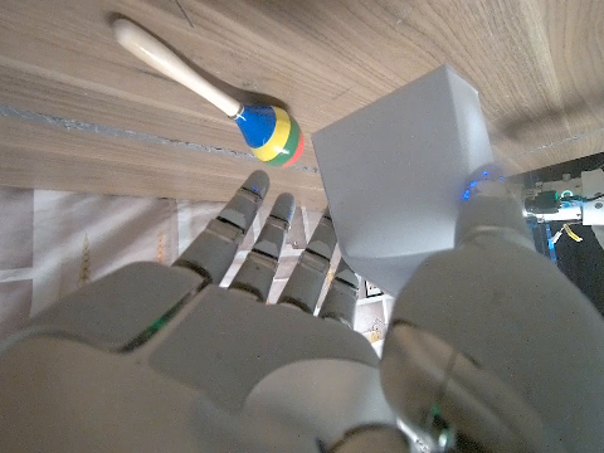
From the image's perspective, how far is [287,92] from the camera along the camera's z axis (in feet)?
0.957

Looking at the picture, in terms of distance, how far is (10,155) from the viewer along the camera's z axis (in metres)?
0.368

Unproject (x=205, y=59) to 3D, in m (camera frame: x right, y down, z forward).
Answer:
(-0.077, -0.125, 0.241)

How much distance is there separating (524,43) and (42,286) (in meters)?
0.689

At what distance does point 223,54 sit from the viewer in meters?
0.237

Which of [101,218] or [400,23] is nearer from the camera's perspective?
[400,23]

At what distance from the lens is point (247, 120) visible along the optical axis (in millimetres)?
277

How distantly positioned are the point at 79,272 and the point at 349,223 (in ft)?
1.755

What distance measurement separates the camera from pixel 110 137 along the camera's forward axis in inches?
13.78

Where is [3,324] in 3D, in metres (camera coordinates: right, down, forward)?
(-0.429, 0.131, 0.443)

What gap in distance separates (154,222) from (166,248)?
5.3 cm

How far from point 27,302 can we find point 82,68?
0.394 meters

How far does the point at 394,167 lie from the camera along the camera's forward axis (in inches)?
4.85

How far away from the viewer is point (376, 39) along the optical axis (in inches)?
9.09

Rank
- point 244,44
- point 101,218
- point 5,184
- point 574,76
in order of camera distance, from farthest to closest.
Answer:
1. point 101,218
2. point 5,184
3. point 574,76
4. point 244,44

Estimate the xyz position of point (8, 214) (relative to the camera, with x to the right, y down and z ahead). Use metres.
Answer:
(-0.441, -0.015, 0.468)

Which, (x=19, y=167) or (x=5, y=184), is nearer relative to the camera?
(x=19, y=167)

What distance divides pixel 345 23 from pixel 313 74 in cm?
5.9

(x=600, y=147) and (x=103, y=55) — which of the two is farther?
(x=600, y=147)

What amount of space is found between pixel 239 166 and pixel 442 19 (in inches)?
13.35

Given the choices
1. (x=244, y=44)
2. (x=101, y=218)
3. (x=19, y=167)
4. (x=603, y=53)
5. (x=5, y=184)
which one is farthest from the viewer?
(x=101, y=218)

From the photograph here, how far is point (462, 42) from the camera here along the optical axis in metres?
0.239

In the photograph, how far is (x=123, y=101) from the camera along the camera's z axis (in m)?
0.286
